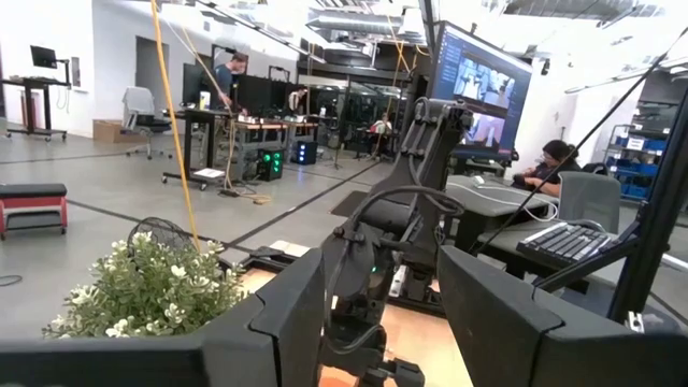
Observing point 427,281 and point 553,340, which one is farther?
point 427,281

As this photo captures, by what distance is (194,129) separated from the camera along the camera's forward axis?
4.592m

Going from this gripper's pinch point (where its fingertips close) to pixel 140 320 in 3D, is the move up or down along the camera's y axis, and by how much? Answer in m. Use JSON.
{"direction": "down", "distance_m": 0.086}

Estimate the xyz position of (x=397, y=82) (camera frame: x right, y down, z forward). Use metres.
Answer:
(0.867, -1.973, 5.988)

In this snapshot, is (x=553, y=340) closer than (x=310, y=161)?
Yes

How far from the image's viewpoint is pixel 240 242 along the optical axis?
2.991 meters

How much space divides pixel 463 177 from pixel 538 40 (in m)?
5.028

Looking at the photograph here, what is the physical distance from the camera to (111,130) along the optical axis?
5.817 metres

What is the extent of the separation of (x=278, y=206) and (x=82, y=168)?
2.711m

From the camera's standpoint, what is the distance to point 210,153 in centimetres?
469.0

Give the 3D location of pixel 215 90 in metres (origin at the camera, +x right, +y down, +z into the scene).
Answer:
(-1.688, -1.361, 4.452)

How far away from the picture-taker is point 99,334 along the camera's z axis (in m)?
0.283

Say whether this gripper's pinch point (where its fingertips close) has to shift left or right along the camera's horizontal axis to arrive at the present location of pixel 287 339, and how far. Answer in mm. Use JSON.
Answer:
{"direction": "left", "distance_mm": 21}

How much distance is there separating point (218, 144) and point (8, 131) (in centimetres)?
345.9

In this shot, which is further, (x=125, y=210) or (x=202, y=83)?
(x=202, y=83)

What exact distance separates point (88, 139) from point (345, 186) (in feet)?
14.716

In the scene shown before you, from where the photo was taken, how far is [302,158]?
629.0 centimetres

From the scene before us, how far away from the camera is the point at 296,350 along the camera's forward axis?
0.234 feet

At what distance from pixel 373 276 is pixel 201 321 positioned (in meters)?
0.175

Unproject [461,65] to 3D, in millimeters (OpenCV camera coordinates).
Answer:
(388, -445, 1170)

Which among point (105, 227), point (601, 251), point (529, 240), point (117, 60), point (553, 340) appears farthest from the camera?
point (117, 60)

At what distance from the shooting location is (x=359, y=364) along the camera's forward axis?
349 millimetres

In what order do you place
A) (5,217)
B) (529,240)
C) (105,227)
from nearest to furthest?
(529,240), (5,217), (105,227)

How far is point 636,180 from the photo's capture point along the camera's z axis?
5.142m

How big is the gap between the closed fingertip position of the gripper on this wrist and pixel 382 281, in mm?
305

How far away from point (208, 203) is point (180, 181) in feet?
3.181

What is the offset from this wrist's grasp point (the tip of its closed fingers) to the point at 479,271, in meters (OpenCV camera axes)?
(0.022, -0.001, -0.026)
